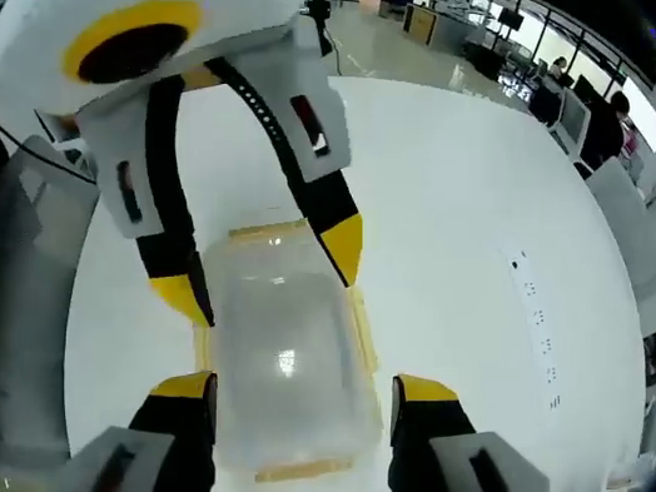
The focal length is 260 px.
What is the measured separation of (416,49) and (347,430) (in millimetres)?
4736

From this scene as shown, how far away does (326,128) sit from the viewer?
9.6cm

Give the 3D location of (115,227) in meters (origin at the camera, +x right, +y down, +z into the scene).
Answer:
(-0.275, -0.026, 0.263)

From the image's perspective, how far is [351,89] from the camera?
0.483 metres

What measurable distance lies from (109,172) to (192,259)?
0.056 meters

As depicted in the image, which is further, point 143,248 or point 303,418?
point 303,418

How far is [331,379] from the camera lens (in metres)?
0.209

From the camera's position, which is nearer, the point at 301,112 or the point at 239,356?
the point at 301,112

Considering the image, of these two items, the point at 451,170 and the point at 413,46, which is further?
the point at 413,46

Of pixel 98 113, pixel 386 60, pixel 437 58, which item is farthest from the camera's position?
pixel 437 58

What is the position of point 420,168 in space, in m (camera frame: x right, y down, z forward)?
(0.138, -0.115, 0.365)

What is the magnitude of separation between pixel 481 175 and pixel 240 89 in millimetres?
422

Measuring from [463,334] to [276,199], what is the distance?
0.857 feet

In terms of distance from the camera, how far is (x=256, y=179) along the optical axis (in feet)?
1.050

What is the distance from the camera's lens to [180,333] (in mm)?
212

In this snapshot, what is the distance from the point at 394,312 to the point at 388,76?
289.1 centimetres

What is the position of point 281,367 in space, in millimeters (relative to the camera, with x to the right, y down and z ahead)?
(-39, 106, 210)

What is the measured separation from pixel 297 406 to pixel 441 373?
139 millimetres

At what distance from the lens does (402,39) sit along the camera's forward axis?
3.496m

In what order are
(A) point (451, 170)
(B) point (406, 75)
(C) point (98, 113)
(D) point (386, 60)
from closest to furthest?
(C) point (98, 113) → (A) point (451, 170) → (B) point (406, 75) → (D) point (386, 60)

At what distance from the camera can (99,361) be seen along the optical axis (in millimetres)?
177

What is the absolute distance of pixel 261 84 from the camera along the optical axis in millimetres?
78

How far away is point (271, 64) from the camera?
0.074 metres
